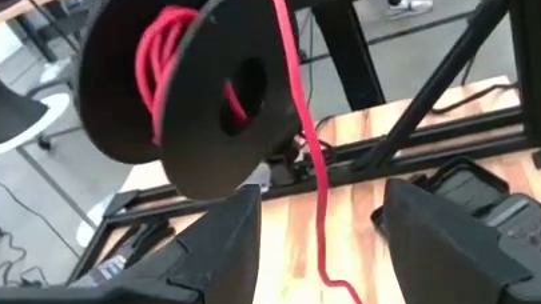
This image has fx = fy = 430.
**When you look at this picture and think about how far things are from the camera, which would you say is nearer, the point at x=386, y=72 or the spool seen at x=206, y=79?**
The spool seen at x=206, y=79.

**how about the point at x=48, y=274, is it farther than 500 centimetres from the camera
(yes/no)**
No.

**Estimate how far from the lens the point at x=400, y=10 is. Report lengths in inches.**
Around 107.2 inches.

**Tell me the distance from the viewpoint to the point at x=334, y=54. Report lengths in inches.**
Around 40.0 inches.

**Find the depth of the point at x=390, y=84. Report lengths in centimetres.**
Around 220.7 centimetres.

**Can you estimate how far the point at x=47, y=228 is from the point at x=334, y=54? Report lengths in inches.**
Around 88.7 inches.

